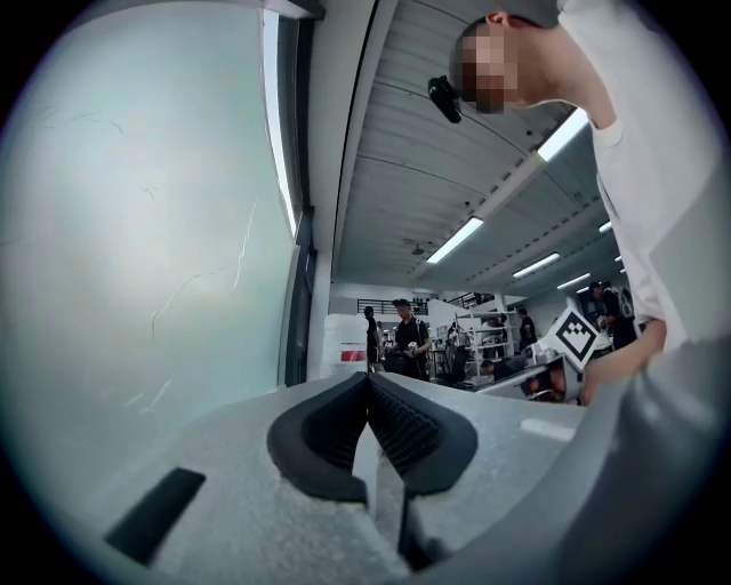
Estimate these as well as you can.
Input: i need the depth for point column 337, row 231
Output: 2.523 m
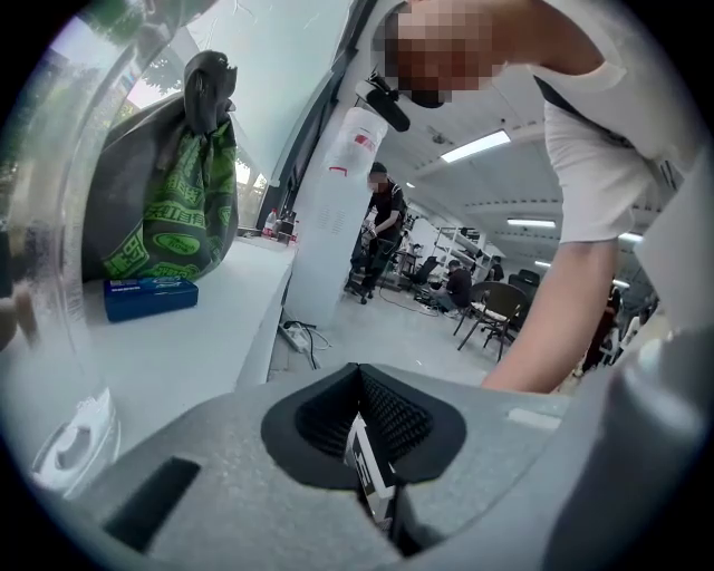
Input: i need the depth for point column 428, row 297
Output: 3.695 m
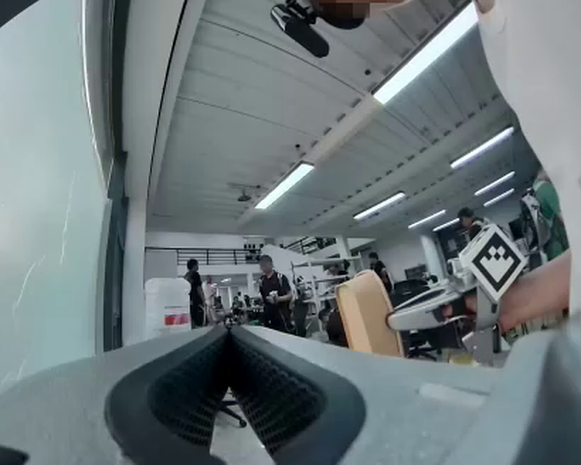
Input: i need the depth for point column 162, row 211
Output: 3.595 m
